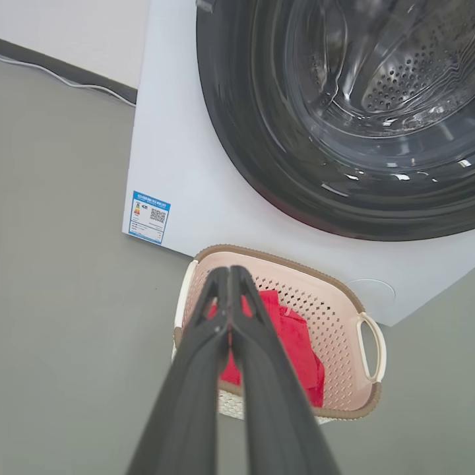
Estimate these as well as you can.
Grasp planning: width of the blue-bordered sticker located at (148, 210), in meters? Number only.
0.07
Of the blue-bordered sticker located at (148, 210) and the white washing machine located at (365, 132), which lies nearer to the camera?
white washing machine
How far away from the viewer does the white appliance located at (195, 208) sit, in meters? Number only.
0.59
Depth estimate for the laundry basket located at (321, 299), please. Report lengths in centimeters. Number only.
60
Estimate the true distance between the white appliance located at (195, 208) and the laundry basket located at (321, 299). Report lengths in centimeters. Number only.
29
